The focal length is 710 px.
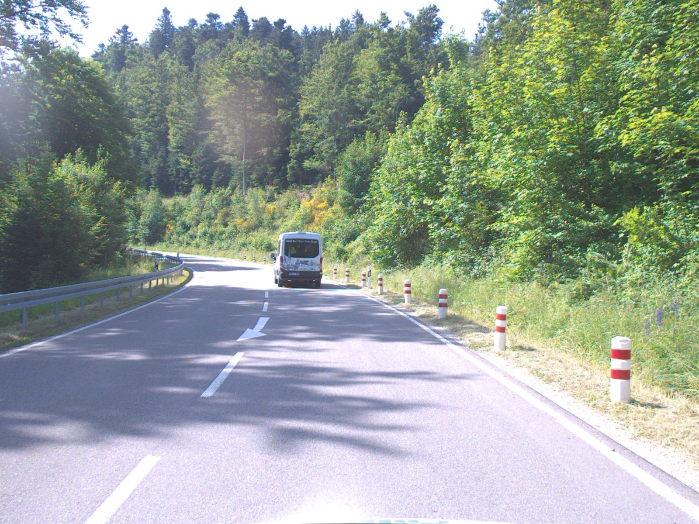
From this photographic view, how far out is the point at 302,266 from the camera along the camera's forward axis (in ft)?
104

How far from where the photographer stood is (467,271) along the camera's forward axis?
24490mm

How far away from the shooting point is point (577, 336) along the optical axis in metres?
13.3

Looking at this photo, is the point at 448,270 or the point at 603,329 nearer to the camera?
the point at 603,329

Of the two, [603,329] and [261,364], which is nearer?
[261,364]

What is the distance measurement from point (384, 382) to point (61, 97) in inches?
2277

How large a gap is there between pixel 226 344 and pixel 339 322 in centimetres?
466

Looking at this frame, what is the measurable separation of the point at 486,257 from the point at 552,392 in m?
16.2

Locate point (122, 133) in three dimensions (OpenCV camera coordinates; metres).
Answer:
(-21.43, -11.53, 66.83)

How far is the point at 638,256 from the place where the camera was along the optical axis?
14954 mm

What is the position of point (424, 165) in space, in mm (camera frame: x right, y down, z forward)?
(3321, -4053, 31138)

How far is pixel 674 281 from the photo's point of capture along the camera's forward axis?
12666 millimetres

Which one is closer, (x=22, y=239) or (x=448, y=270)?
(x=448, y=270)

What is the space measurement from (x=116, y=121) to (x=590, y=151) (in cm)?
5438

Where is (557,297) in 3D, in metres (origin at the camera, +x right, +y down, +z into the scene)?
(4.77, 0.78, 16.16)

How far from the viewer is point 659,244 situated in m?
12.7

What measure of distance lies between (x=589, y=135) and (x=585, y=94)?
7.64 feet

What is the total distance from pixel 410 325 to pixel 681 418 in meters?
9.61

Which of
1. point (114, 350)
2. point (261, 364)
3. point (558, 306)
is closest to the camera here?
point (261, 364)

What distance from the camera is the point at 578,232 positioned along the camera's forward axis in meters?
16.9

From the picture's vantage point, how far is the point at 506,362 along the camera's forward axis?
1078 cm

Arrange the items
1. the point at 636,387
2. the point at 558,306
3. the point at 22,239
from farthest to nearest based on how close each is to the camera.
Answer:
the point at 22,239 > the point at 558,306 > the point at 636,387

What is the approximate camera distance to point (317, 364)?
33.6ft
